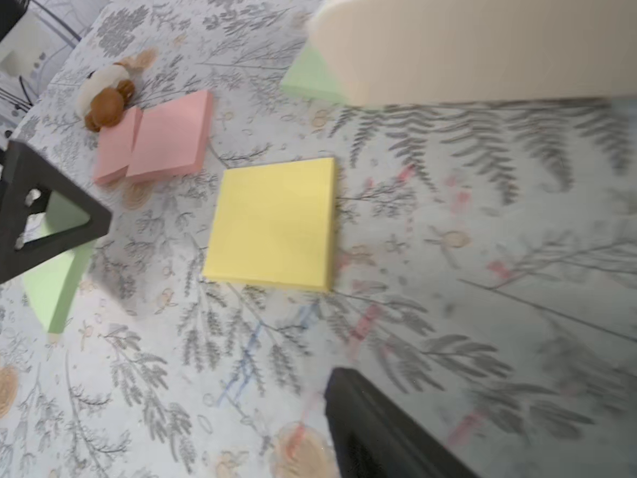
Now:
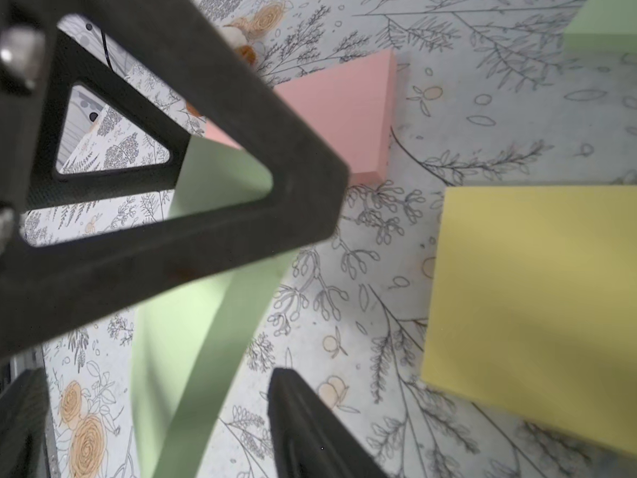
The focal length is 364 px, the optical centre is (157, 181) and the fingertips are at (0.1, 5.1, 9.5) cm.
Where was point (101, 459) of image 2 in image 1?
[15, 393]
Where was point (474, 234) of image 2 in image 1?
[233, 194]
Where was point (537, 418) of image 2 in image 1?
[246, 278]
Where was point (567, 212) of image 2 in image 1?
[272, 178]
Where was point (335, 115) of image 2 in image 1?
[176, 132]
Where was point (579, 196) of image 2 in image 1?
[277, 170]
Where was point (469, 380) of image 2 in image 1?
[223, 268]
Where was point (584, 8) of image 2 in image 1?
[288, 71]
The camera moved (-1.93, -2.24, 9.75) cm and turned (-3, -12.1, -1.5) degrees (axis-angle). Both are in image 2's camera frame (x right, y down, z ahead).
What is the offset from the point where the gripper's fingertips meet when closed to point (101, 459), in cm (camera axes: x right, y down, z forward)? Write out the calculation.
Same point in image 1: (15, 393)
Lens distortion: small
Corrected for the turn = (15, 393) rotated by (3, 12.1, 1.5) degrees = (96, 355)
Disparity in y = 355 - 459 = -104 px
Pixels from centre = 355 - 181 = 174 px
Depth = (focal length * move down - pixels from centre * move ahead) / disparity = (364 * (-2.24) - 174 * 9.75) / (-104) = (-815.36 - 1696.5) / (-104) = -2511.86 / (-104) = 24.2 cm
Right of the camera: about -3.7 cm
Down from the camera: about 17.3 cm
From the fingertips = (right, down, depth) - fingertips = (-3.7, 17.3, 24.2) - (0.1, 5.1, 9.5) = (-3.8, 12.2, 14.7) cm
Would the fingertips close on that exact spot? no
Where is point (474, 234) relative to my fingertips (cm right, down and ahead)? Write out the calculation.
Same point in image 1: (233, 194)
Lens distortion: small
Corrected for the turn = (233, 194) rotated by (3, 12.1, 1.5) degrees = (318, 178)
Disparity in x = 318 - 474 = -156 px
Pixels from centre = 318 - 157 = 161 px
Depth = (focal length * move right - pixels from centre * move ahead) / disparity = (364 * (-1.93) - 161 * 9.75) / (-156) = (-702.52 - 1569.75) / (-156) = -2272.27 / (-156) = 14.6 cm
Right of the camera: about 12.8 cm
Down from the camera: about 2.0 cm
From the fingertips = (right, down, depth) - fingertips = (12.8, 2.0, 14.6) - (0.1, 5.1, 9.5) = (12.7, -3.1, 5.1) cm
Would the fingertips close on that exact spot? no
